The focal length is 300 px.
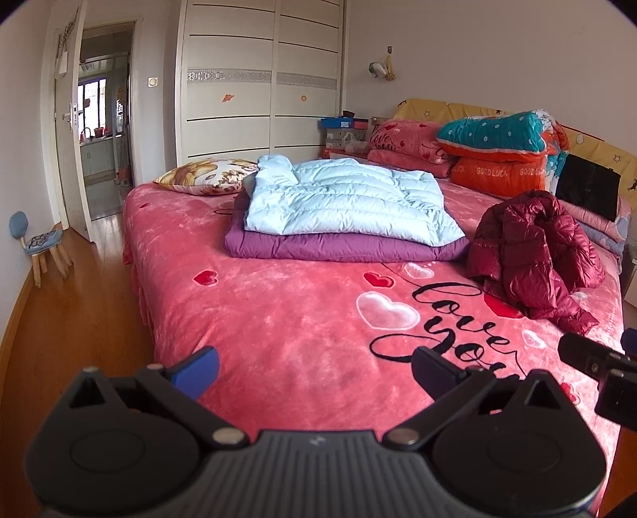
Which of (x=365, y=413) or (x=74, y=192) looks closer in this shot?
(x=365, y=413)

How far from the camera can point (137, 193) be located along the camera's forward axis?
966mm

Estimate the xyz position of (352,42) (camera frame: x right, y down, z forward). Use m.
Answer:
(0.351, -2.274, 2.166)

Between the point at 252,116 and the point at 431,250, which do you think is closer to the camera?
the point at 431,250

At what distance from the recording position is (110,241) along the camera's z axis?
5.495 ft

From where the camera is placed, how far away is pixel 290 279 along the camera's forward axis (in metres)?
0.457

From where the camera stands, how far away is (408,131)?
5.208 feet

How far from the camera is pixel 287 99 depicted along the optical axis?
2.248 m

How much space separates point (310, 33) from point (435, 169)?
185.8cm

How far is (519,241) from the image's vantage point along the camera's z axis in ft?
1.469

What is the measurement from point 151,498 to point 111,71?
363.7 centimetres

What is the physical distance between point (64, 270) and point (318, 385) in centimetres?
169.0

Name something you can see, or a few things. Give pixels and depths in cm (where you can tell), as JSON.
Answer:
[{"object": "small stool", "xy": [44, 243]}, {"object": "patterned pillow", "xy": [207, 175], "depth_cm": 81.6}]

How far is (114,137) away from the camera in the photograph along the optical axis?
237.6cm

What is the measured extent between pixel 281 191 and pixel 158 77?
2.357 metres

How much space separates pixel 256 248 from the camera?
49.8 cm

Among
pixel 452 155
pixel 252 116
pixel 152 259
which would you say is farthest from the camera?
pixel 252 116

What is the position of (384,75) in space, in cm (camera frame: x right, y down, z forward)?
(58.1, -170.2, 202.0)
